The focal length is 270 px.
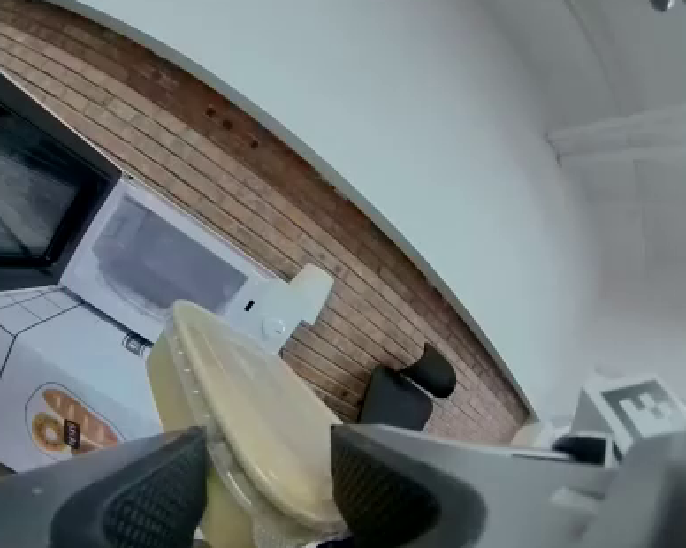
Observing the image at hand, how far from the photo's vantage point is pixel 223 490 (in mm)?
73

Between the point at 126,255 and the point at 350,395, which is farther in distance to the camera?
the point at 350,395

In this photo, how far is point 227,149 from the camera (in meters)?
0.820

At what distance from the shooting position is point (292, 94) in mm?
774

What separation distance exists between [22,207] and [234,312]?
1.223ft

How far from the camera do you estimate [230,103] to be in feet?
2.638

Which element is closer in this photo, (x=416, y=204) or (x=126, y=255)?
(x=126, y=255)

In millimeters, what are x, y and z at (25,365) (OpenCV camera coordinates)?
(-355, 102, 155)

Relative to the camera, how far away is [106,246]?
1.126 ft

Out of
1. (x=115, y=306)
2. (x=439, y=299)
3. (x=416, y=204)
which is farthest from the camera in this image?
(x=439, y=299)

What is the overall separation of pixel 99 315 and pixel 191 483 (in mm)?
479

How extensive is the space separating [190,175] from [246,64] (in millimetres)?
407

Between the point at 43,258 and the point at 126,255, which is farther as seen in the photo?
the point at 126,255

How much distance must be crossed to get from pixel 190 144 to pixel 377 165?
0.648 m

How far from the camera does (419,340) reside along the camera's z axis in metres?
1.325

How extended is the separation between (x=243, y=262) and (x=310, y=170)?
63.5cm

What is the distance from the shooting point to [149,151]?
0.693 m

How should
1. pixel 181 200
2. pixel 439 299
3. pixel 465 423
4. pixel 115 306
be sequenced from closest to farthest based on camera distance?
pixel 115 306 → pixel 181 200 → pixel 439 299 → pixel 465 423

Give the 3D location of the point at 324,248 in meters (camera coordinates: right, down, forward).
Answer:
(-0.068, -0.098, 1.027)

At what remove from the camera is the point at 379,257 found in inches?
45.29

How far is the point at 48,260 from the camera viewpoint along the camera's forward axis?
0.811 ft

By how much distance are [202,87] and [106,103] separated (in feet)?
1.120

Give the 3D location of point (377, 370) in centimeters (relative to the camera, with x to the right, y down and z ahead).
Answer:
(15.2, 39.0, 108.1)
